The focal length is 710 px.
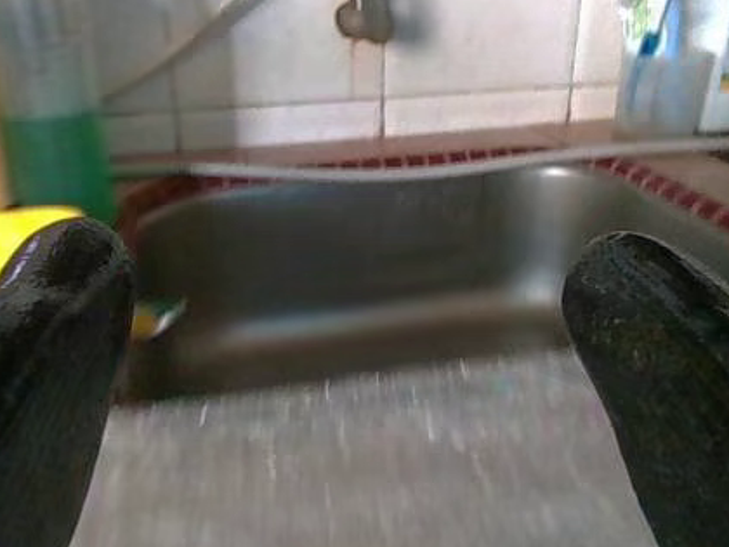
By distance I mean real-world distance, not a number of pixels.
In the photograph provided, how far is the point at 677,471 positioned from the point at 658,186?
521 millimetres

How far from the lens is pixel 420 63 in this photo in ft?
2.13

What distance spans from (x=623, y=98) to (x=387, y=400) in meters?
0.47

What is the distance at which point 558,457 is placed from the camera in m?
0.24

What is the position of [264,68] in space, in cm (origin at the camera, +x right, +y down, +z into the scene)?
(-9.0, -18.4, 61.2)

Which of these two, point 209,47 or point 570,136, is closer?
point 209,47

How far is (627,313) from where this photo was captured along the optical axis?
90 mm

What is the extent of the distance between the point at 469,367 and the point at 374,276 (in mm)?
341

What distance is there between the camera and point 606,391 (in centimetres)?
9.6

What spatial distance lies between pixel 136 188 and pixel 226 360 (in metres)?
0.16

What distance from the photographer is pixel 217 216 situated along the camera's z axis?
55.6 centimetres

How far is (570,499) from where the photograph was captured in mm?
225

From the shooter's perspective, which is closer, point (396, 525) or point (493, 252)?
point (396, 525)

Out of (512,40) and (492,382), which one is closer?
(492,382)

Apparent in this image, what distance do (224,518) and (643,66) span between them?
1.781 ft

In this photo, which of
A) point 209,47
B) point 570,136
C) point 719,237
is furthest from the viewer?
point 570,136

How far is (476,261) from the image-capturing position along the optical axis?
641mm

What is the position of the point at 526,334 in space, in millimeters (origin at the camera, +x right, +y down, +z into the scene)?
(142, 53, 633)

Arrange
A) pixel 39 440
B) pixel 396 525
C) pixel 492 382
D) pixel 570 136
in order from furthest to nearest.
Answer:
pixel 570 136
pixel 492 382
pixel 396 525
pixel 39 440

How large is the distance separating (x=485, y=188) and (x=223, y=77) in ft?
0.82

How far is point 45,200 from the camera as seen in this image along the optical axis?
42.6 centimetres

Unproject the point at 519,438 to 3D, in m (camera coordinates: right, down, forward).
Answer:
(0.053, 0.057, 0.248)

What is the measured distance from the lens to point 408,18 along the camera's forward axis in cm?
62.9
